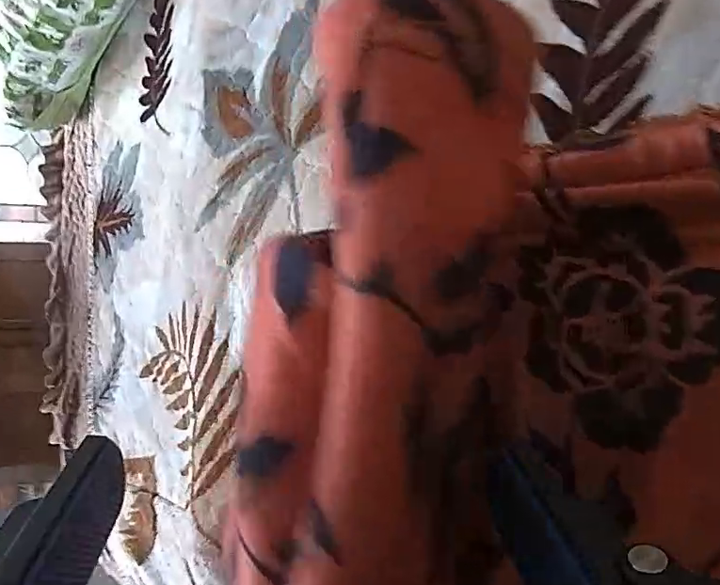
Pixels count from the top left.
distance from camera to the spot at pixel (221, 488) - 12.9 inches
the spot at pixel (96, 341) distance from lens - 20.3 inches
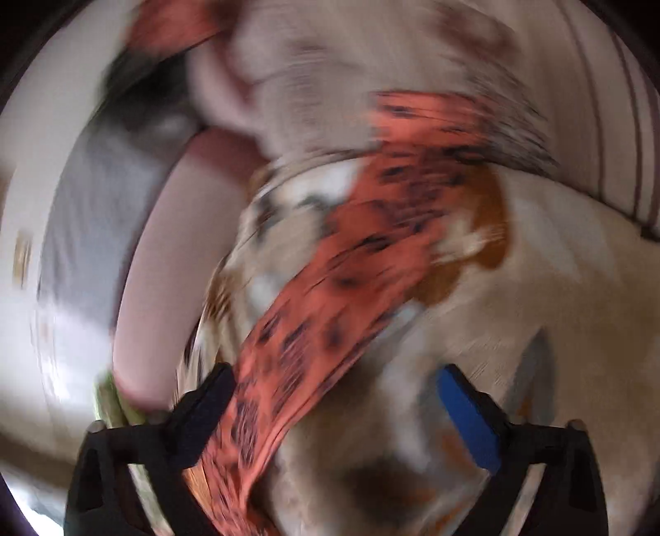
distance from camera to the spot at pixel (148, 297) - 17.8 inches
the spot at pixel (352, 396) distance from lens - 5.8 inches
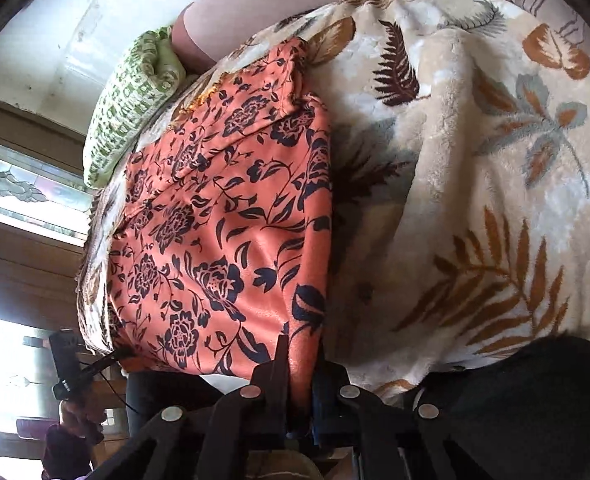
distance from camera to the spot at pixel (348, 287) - 7.4 inches
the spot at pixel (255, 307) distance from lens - 8.1 inches
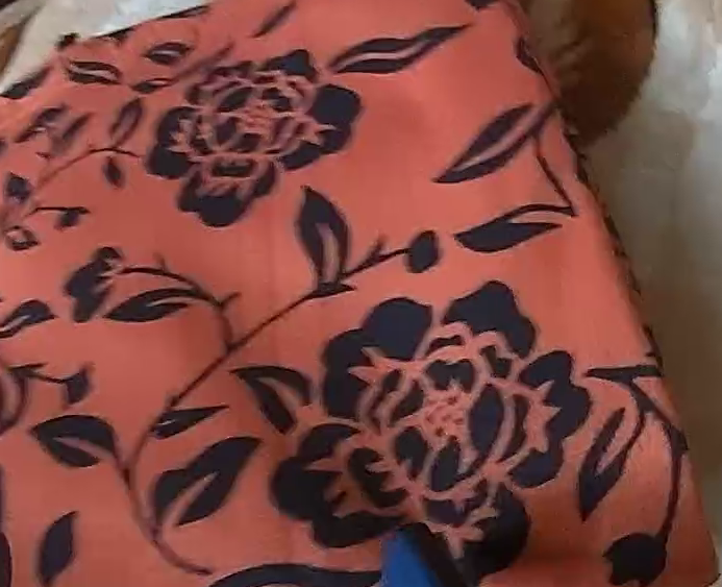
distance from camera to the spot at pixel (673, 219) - 6.8 inches
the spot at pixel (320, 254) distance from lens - 6.7 inches
